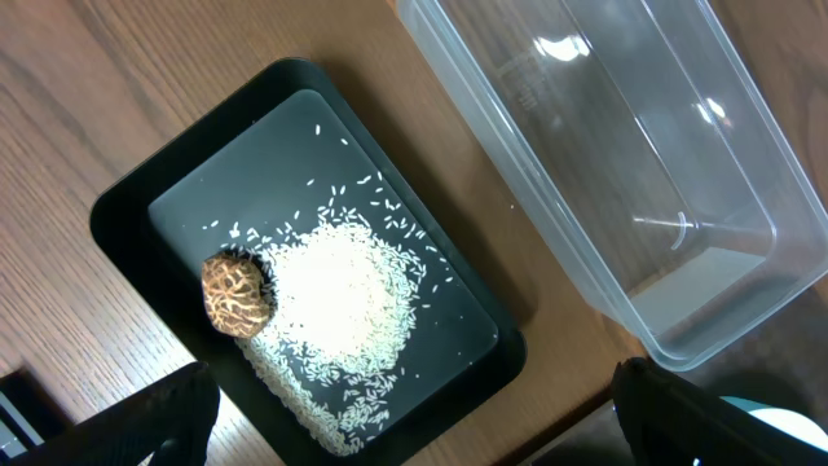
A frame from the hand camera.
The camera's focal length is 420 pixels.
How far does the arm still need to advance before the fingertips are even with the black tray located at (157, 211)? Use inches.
8.5 in
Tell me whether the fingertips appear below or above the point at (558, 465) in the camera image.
above
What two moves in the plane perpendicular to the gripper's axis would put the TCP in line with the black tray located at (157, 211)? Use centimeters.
19.5 cm to the left and 5.0 cm down
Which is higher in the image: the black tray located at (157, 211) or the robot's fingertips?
the black tray located at (157, 211)
